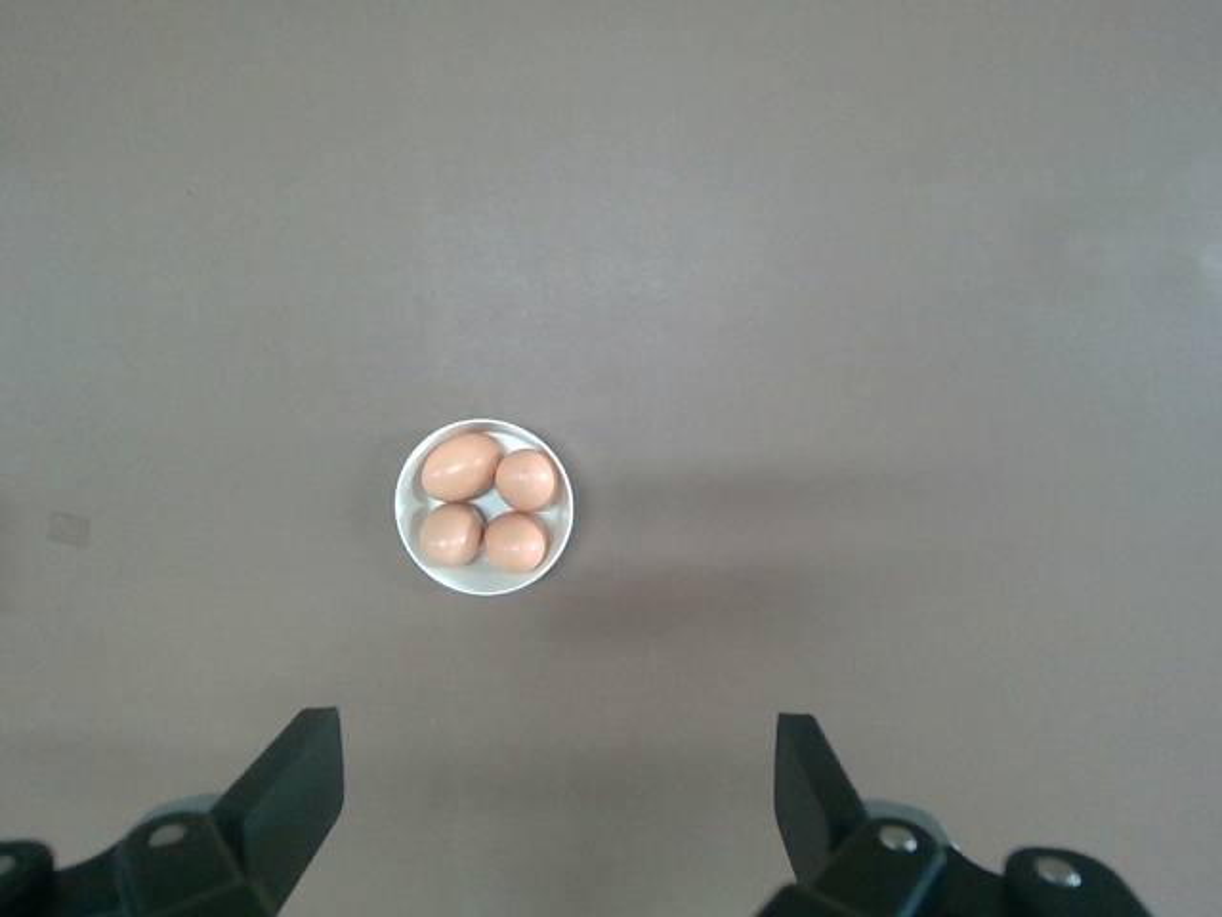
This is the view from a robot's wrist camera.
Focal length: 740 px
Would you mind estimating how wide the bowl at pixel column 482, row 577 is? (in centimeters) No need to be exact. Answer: 12 centimeters, roughly.
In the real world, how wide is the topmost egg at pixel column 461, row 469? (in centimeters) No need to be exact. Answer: I'd put it at 5 centimeters.
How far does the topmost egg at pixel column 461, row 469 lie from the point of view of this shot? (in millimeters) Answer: Its depth is about 495 millimeters.
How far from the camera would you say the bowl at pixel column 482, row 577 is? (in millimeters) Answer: Maybe 505 millimeters.
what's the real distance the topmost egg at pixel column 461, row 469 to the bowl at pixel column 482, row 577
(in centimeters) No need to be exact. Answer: ~8 centimeters
